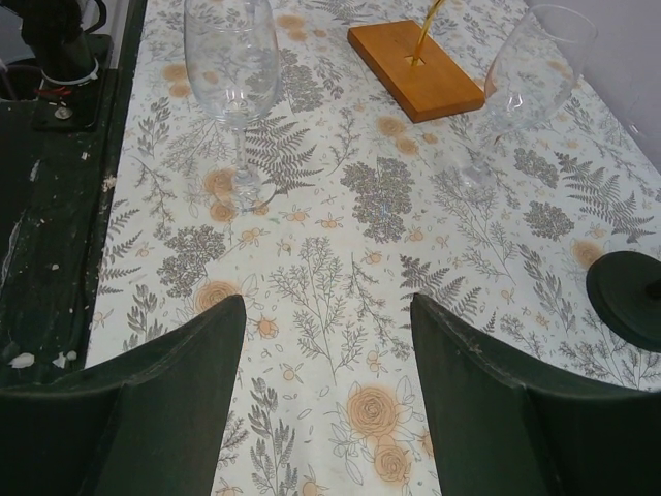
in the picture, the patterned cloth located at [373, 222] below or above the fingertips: above
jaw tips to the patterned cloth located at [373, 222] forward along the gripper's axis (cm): 23.5
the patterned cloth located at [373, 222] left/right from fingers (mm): right 47
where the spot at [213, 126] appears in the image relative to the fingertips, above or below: above
